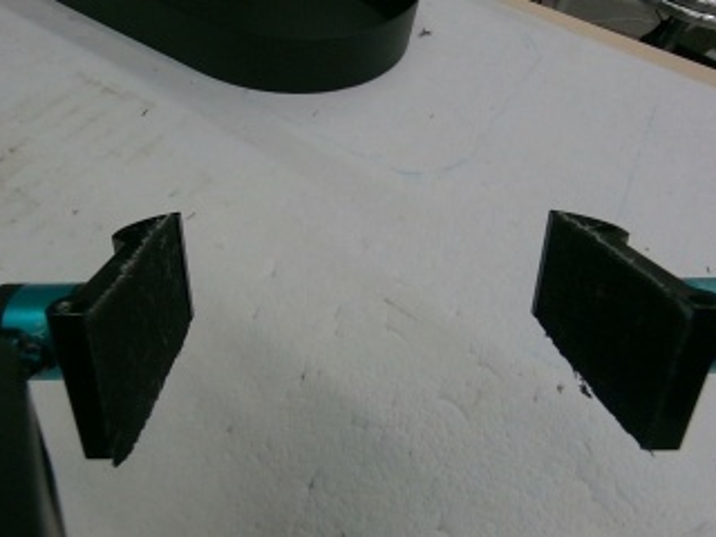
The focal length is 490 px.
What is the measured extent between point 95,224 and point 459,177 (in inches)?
6.14

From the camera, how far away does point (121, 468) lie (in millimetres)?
131

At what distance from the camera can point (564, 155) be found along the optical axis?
248mm

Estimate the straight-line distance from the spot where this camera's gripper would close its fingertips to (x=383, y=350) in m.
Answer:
0.058

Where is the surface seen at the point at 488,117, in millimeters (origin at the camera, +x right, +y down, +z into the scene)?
(68, -79, 259)

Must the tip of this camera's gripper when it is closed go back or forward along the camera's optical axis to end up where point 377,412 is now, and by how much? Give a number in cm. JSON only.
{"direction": "forward", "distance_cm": 4.0}

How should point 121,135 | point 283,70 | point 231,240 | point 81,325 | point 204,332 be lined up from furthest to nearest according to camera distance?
1. point 283,70
2. point 121,135
3. point 231,240
4. point 204,332
5. point 81,325

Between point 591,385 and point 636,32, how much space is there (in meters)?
2.173

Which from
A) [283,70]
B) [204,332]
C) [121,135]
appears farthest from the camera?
[283,70]

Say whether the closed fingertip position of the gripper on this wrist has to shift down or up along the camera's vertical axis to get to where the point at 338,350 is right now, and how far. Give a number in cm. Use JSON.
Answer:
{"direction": "down", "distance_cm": 2.1}

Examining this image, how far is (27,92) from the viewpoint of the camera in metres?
0.219

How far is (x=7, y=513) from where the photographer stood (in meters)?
0.043

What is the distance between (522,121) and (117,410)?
0.245m

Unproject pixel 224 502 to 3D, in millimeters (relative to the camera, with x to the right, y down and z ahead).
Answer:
(-36, 64, 130)

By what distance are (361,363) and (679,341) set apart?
0.100 meters

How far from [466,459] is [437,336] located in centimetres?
4.2

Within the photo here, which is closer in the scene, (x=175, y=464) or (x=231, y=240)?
(x=175, y=464)

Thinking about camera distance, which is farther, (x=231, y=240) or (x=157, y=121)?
(x=157, y=121)

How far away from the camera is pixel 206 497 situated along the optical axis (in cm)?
13.0

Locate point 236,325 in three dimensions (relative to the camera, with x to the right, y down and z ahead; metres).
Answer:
(-0.042, 0.019, 0.163)

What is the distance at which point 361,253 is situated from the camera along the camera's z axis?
0.191 metres

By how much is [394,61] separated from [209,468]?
23.0 cm

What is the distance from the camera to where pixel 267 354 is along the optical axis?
6.25 inches

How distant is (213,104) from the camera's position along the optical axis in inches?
9.18

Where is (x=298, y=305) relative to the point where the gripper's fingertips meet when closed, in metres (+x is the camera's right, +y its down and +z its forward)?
(-0.022, 0.007, 0.059)

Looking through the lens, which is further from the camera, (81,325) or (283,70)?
(283,70)

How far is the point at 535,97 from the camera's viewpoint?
27.7cm
